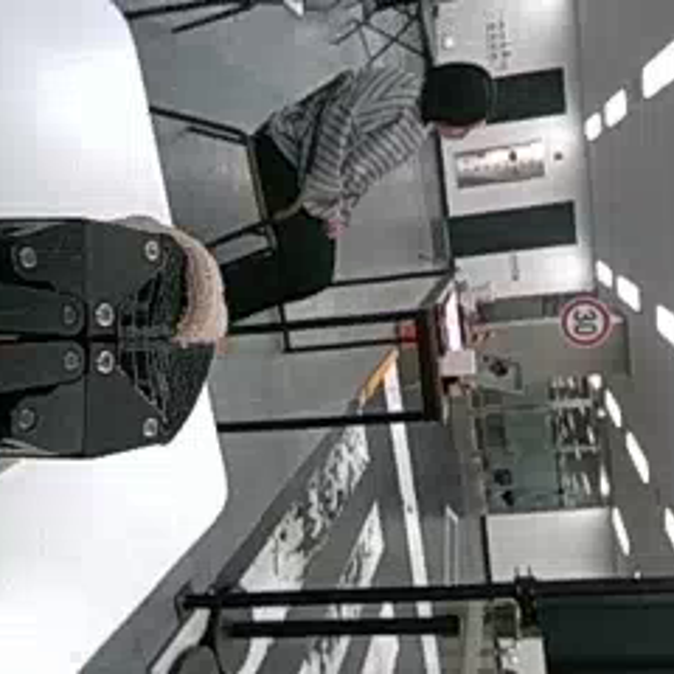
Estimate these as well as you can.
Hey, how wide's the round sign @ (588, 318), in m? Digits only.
0.46
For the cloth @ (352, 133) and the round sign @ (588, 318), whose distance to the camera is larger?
round sign
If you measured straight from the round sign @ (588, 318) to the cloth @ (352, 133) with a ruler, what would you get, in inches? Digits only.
162
